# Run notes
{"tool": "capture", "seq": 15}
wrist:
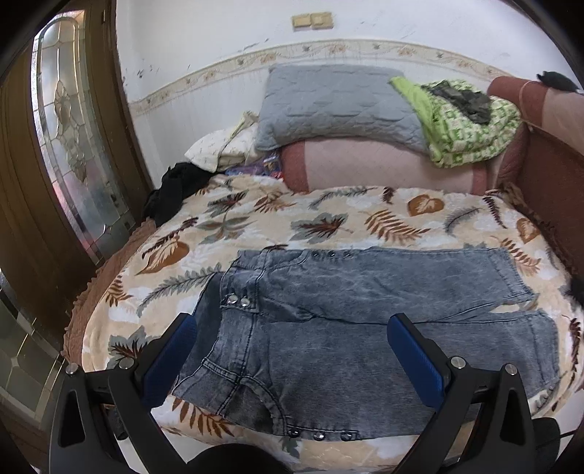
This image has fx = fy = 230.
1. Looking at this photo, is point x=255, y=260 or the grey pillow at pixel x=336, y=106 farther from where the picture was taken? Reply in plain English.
From the camera's viewpoint, the farther of point x=255, y=260 and the grey pillow at pixel x=336, y=106 is the grey pillow at pixel x=336, y=106.
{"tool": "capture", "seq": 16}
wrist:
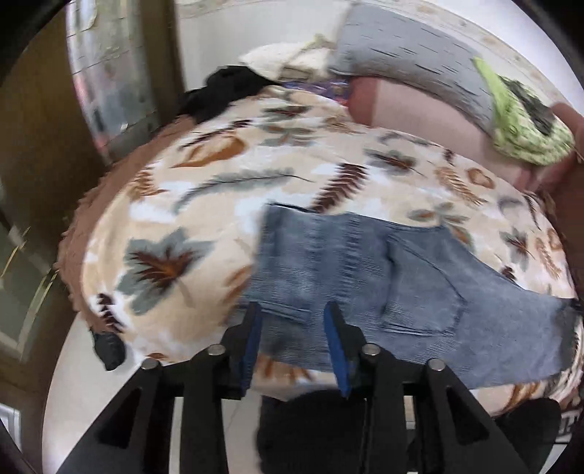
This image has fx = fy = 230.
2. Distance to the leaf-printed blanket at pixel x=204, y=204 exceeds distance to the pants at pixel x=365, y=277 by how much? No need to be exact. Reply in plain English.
The extra depth of the leaf-printed blanket at pixel x=204, y=204 over the pants at pixel x=365, y=277 is 12cm.
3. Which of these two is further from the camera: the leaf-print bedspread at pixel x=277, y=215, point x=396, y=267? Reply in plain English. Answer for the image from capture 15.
Checking the leaf-print bedspread at pixel x=277, y=215 against point x=396, y=267, the farther from the camera turns out to be the leaf-print bedspread at pixel x=277, y=215.
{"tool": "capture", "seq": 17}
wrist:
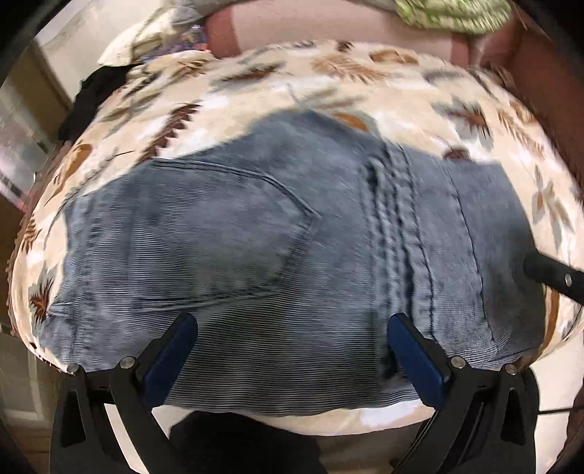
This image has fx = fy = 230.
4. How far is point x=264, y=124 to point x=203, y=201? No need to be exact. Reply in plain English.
The distance separating point x=264, y=124 and point x=203, y=201 is roughly 10cm.
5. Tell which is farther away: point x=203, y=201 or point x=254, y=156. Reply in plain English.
Given point x=203, y=201 and point x=254, y=156, the farther one from the lens is point x=254, y=156.
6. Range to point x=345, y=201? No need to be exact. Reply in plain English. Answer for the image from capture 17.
The distance between the lens and point x=345, y=201 is 16cm.
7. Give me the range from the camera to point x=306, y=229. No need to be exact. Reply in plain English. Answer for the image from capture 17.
In camera coordinates, point x=306, y=229 has a depth of 15cm.
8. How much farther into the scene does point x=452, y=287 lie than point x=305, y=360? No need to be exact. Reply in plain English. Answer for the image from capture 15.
Behind point x=305, y=360, at a greater camera distance, sits point x=452, y=287, by 7cm.
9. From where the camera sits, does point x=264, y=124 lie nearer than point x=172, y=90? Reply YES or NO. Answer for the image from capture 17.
YES.
